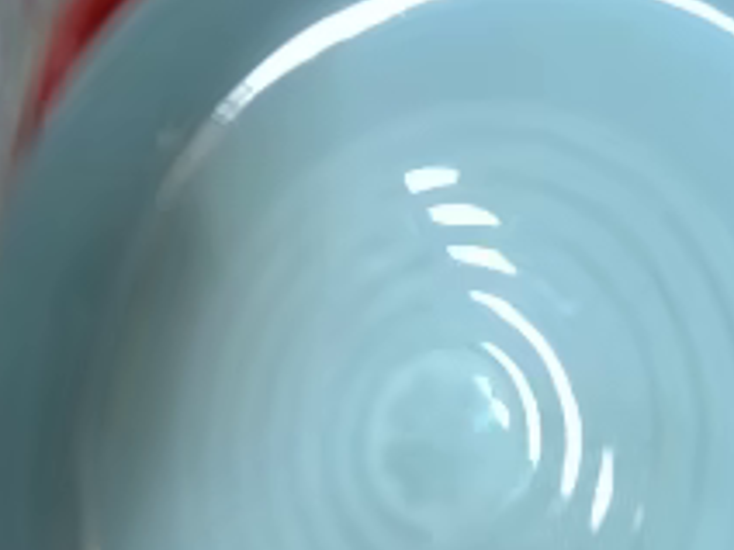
Of the spot at pixel [327, 503] and the spot at pixel [701, 506], the lower depth value goes to the spot at pixel [701, 506].
The spot at pixel [448, 219] lies at roughly 0.192 metres from the camera.
The distance separating the spot at pixel [583, 496] and the spot at pixel [701, 506] is roughly 0.019 metres.
